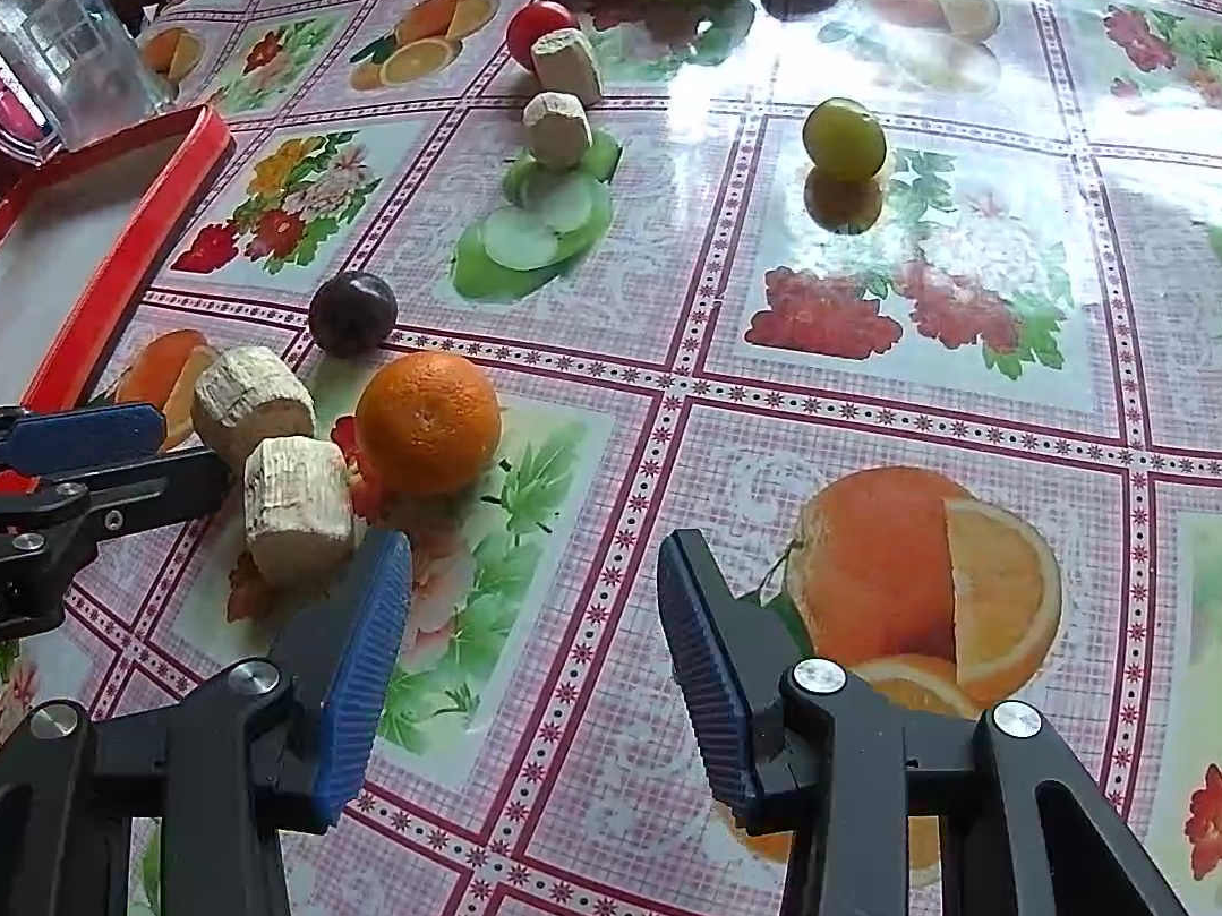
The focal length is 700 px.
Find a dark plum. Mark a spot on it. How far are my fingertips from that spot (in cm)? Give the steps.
Where the fingertips would meet: at (534, 556), depth ~ 12.9 cm
Dark plum: at (350, 314), depth ~ 20.2 cm
Ahead = object depth - fingertip depth = 20.2 - 12.9 = 7.3 cm
Right of the fingertips ~ -5.4 cm
Down from the fingertips ~ -5.2 cm
Straight-line distance = sqrt(ahead**2 + right**2 + down**2) = sqrt(7.3**2 + (-5.4)**2 + (-5.2)**2) = 10.5 cm
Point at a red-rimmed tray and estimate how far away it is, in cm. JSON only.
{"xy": [104, 277], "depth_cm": 25.1}
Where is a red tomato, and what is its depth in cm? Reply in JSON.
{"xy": [540, 31], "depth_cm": 26.1}
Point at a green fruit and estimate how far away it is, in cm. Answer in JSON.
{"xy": [843, 138], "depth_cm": 18.8}
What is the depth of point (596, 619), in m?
0.14
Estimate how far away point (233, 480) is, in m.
0.20
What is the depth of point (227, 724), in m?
0.07
